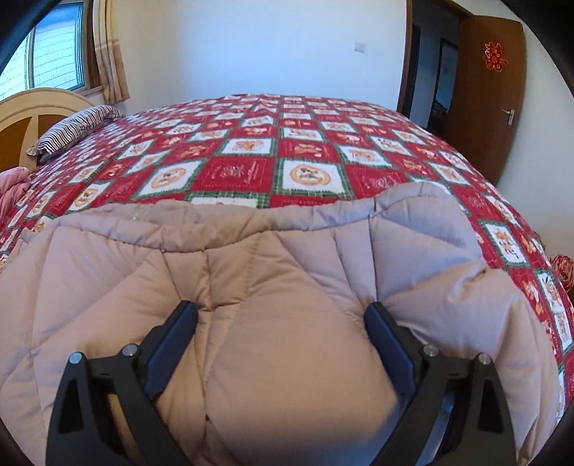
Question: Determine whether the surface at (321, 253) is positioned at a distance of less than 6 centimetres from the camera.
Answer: no

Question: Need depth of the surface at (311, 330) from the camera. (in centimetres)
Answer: approximately 8.9 centimetres

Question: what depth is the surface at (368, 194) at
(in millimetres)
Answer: approximately 238 millimetres

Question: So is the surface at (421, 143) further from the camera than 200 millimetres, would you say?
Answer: yes

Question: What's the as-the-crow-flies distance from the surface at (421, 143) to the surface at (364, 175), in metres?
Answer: approximately 0.327 metres

